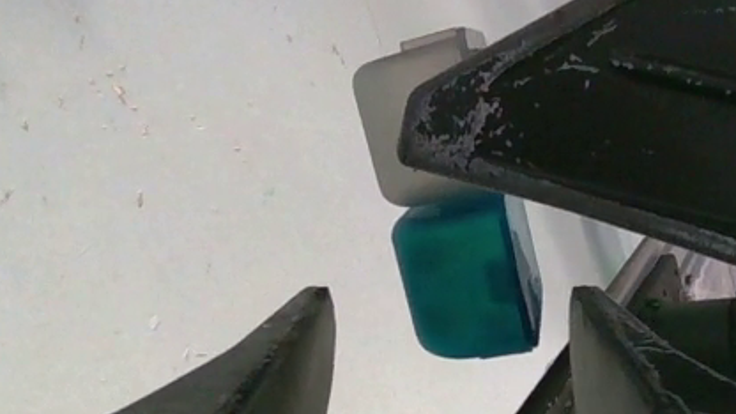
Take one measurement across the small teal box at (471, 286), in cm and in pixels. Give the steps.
Real size ≈ 2.8 cm
Edge pixels: (454, 201), (486, 357)
Size in the image = √((486 - 454)² + (357 - 201)²) = 159 px
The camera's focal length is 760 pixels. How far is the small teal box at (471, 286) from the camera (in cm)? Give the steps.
Distance = focal length · real size / size in the image = 760 · 2.8 / 159 = 13.4 cm
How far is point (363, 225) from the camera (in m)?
0.287
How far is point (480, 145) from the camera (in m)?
0.117
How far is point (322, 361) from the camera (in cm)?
13.2
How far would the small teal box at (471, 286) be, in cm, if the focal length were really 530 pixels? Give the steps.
Distance = focal length · real size / size in the image = 530 · 2.8 / 159 = 9.3 cm
